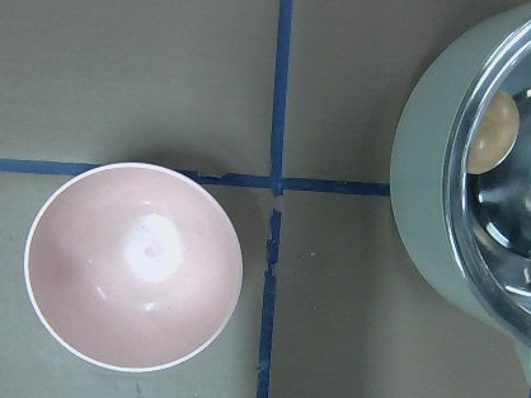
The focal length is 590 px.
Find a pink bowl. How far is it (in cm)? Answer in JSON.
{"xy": [134, 263], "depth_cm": 46.4}
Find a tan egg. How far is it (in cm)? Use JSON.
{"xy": [496, 137], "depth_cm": 40.5}
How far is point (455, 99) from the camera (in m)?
0.352
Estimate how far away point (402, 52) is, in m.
0.459
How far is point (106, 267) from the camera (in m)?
0.460
